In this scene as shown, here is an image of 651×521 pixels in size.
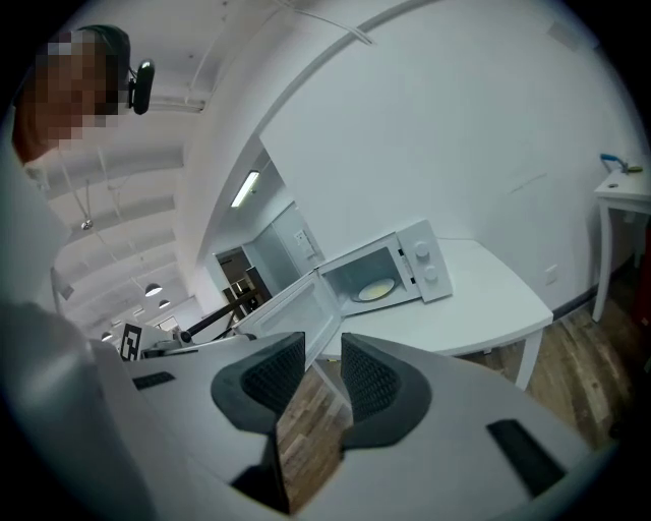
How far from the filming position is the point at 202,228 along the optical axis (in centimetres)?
201.4

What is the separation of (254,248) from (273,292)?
5.061 feet

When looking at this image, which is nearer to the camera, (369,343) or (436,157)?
(369,343)

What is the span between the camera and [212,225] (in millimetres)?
1962

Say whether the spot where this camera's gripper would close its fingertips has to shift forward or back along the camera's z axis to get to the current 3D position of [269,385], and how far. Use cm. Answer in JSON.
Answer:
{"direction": "back", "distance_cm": 3.8}

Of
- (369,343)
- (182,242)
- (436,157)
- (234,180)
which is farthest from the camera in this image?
(182,242)

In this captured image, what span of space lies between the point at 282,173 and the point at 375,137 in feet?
2.23

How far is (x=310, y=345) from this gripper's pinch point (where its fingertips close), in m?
0.44

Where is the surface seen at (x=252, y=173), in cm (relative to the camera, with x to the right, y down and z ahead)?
(-136.9, -164.3, 257.0)

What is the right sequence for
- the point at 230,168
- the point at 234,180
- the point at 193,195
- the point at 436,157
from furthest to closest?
the point at 193,195
the point at 234,180
the point at 230,168
the point at 436,157

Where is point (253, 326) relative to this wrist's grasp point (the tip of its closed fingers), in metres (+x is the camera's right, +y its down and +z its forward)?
(-0.177, 0.122, 0.256)

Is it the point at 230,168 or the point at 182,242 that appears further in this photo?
the point at 182,242

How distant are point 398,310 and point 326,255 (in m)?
0.67

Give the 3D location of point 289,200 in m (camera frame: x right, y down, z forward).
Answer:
(-0.807, -1.350, 3.390)

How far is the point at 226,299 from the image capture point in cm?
275.1

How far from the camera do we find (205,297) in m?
4.27

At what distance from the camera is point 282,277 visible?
182.46 inches

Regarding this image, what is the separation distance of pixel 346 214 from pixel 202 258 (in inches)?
141.40

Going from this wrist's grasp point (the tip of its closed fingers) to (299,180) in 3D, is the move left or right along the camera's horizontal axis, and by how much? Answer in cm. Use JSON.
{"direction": "left", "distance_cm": 16.0}

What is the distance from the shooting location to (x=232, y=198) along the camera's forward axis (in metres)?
1.69

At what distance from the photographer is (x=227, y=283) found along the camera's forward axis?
3776 mm

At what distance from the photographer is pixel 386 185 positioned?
2.373ft

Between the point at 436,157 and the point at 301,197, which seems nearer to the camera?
the point at 436,157

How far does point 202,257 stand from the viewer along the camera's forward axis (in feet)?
9.60

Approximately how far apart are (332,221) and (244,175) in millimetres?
1203

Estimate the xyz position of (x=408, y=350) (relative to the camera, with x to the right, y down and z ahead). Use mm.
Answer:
(47, 52, 73)

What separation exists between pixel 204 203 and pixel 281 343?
2.45 meters
